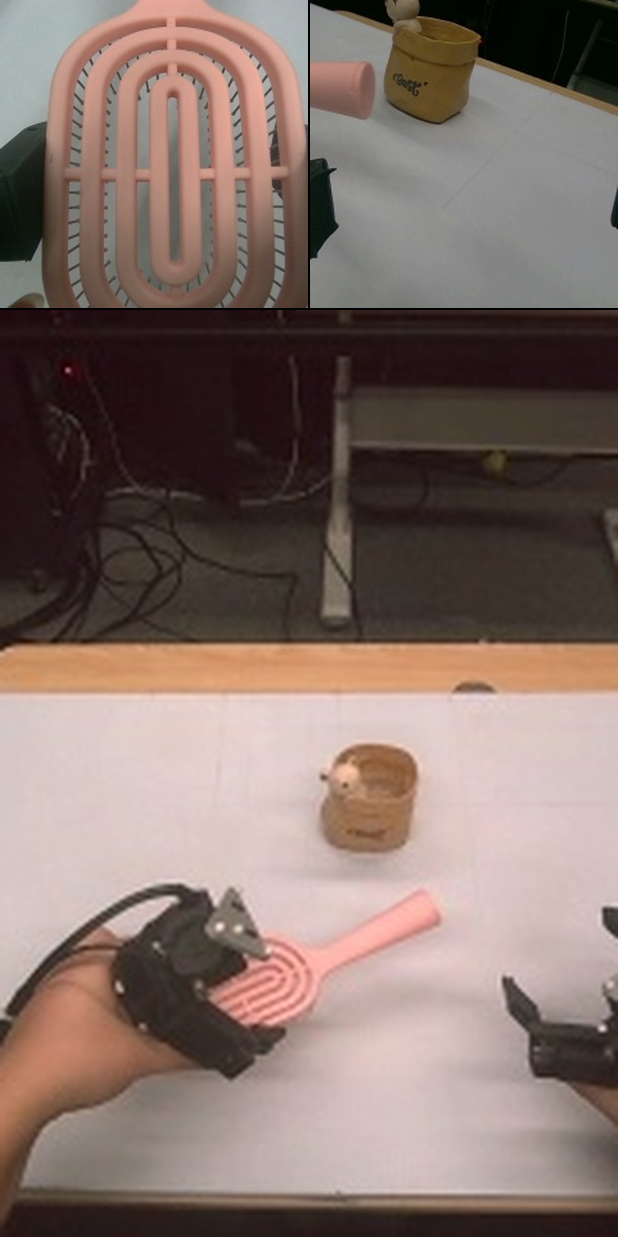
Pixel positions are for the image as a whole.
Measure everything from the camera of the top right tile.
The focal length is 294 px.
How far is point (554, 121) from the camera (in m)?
0.323
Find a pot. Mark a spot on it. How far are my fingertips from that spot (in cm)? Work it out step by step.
Where the fingertips would meet: pixel (471, 178), depth ~ 11.2 cm
Pot: pixel (433, 66), depth ~ 24.3 cm
Ahead = object depth - fingertip depth = 24.3 - 11.2 = 13.1 cm
Right of the fingertips ~ -2.1 cm
Down from the fingertips ~ -8.5 cm
Distance = sqrt(ahead**2 + right**2 + down**2) = sqrt(13.1**2 + (-2.1)**2 + (-8.5)**2) = 15.8 cm
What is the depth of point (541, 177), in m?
0.237
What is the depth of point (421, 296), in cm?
14.2
